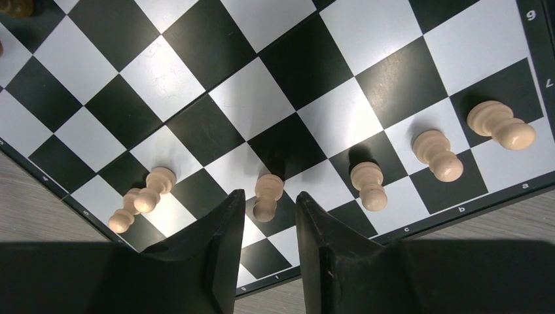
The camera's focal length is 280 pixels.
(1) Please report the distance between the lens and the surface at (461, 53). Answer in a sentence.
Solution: Along the camera's viewing axis, the surface at (461, 53) is 119 millimeters out.
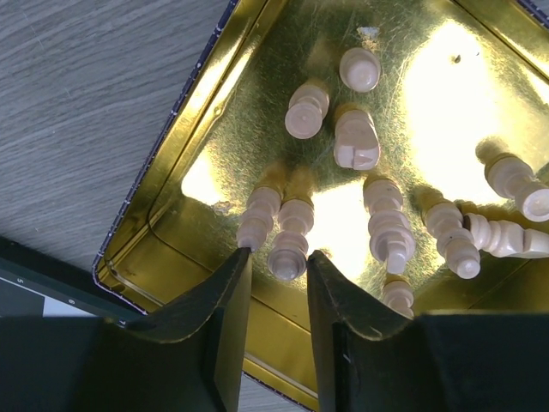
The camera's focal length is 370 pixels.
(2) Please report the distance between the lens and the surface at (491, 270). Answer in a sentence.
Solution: Along the camera's viewing axis, the surface at (491, 270) is 183 millimeters out.
